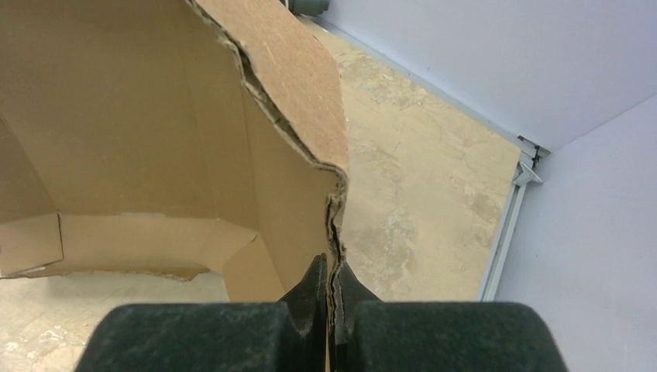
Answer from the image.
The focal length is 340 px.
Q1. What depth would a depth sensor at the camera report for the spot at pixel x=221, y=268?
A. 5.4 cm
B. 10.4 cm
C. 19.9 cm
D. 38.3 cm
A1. D

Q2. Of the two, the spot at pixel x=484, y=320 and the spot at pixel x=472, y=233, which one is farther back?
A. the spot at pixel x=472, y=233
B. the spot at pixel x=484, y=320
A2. A

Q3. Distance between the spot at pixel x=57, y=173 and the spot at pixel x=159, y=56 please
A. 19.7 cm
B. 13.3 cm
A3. A

